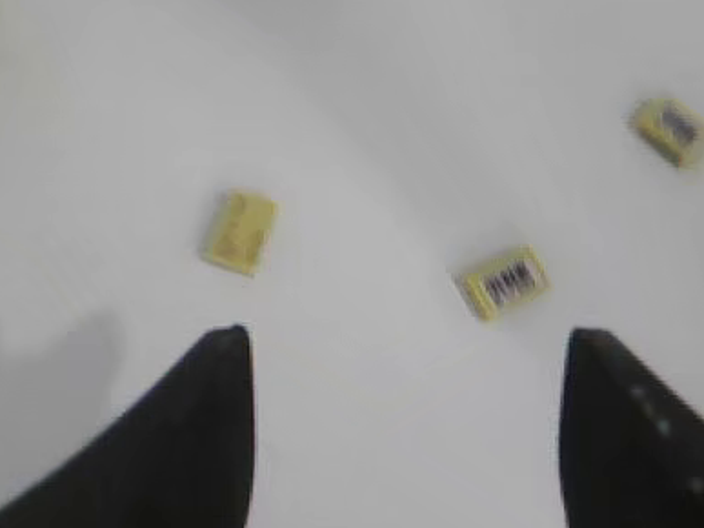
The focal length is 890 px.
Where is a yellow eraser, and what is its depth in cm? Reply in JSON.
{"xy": [244, 223], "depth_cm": 37.1}
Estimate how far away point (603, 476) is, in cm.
10.1
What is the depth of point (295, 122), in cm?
40.2
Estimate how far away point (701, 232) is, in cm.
40.7
